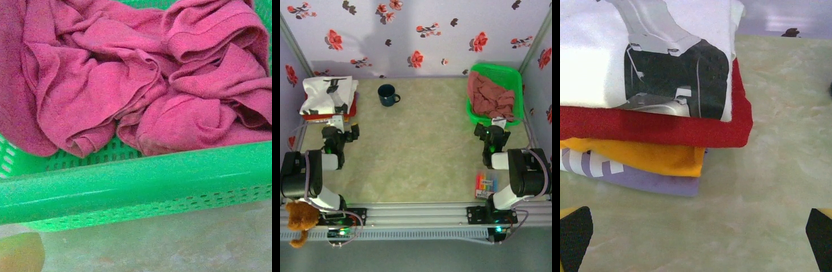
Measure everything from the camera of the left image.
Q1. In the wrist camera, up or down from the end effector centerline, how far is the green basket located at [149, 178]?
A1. Up: 29 mm.

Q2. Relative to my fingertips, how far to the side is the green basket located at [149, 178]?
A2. Left: 6 mm.

